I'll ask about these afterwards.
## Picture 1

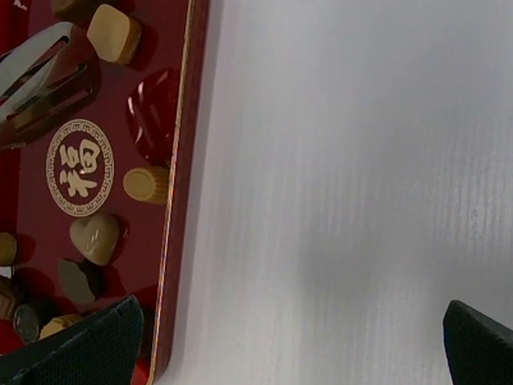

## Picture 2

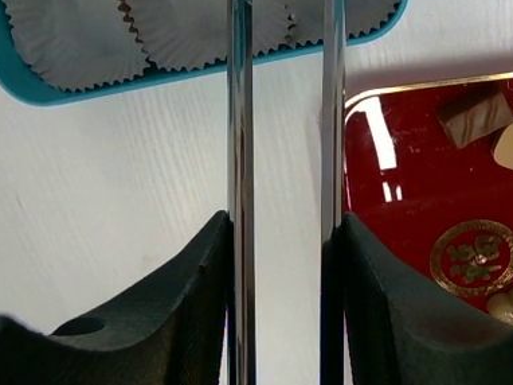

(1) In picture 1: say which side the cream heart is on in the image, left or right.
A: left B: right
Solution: A: left
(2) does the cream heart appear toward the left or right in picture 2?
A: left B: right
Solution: B: right
